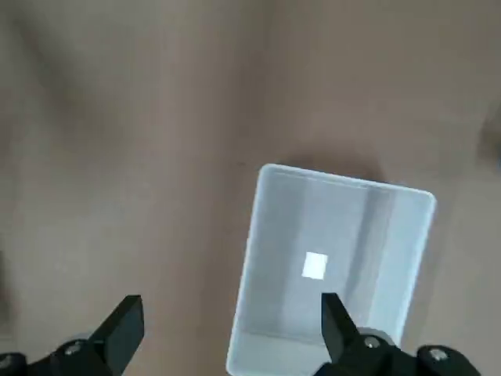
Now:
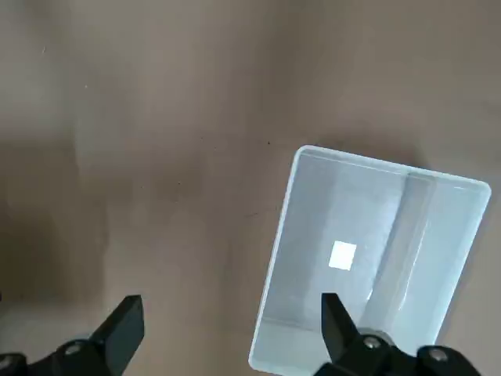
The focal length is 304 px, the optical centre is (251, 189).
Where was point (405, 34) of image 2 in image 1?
[355, 64]
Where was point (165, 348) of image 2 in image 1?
[151, 364]
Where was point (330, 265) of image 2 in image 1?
[304, 275]
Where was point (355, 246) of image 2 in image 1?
[326, 256]
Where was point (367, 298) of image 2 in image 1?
hidden
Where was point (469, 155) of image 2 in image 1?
[422, 168]
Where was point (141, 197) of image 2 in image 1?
[126, 217]
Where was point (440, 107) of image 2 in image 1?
[392, 127]
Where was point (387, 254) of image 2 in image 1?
[355, 263]
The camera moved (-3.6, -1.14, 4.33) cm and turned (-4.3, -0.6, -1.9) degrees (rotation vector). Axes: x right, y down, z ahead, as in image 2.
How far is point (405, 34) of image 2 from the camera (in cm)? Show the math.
In image 1: (355, 64)
Lens distortion: small
Corrected for the turn = (355, 64) rotated by (4.3, 0.6, 1.9) degrees = (367, 40)
Shift in x = 367 - 405 = -38 px
Pixels from centre = 367 - 251 = 116 px
Depth = (focal length * move right - pixels from centre * move ahead) / shift = (304 * (-3.6) - 116 * 4.33) / (-38) = (-1094.4 - 502.28) / (-38) = -1596.68 / (-38) = 42.0 cm
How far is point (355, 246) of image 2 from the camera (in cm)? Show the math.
In image 1: (326, 256)
Lens distortion: small
Corrected for the turn = (326, 256) rotated by (4.3, 0.6, 1.9) degrees = (326, 235)
Shift in x = 326 - 355 = -29 px
Pixels from centre = 326 - 251 = 75 px
Depth = (focal length * move right - pixels from centre * move ahead) / shift = (304 * (-3.6) - 75 * 4.33) / (-29) = (-1094.4 - 324.75) / (-29) = -1419.15 / (-29) = 48.9 cm
